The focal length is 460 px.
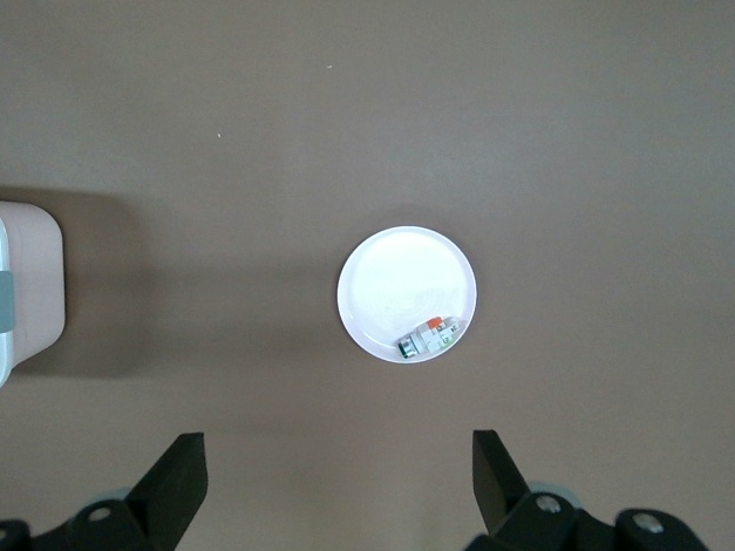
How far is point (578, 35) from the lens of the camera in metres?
0.570

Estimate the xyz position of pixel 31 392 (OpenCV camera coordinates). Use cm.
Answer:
(-47.8, 16.6, 64.1)

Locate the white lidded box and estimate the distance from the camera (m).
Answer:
(24,292), 0.509 m

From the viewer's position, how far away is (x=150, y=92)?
0.582 meters

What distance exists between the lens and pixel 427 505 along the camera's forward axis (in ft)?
2.180

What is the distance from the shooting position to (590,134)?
0.587 m

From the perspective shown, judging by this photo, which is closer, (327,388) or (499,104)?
(499,104)

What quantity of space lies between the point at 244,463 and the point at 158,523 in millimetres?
591

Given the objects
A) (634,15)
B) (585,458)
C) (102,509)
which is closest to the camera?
(102,509)

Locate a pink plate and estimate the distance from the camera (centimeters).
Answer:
(390,285), 61.6 centimeters

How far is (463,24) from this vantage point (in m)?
0.568

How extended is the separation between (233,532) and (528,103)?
2.413 ft

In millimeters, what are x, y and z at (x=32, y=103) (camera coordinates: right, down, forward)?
(-435, -223, 584)

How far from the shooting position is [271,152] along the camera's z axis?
0.592m

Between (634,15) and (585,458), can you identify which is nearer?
(634,15)

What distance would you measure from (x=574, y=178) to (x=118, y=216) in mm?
609

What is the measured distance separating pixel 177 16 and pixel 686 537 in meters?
0.682

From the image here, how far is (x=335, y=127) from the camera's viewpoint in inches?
23.12

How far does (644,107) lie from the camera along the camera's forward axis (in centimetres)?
58.2
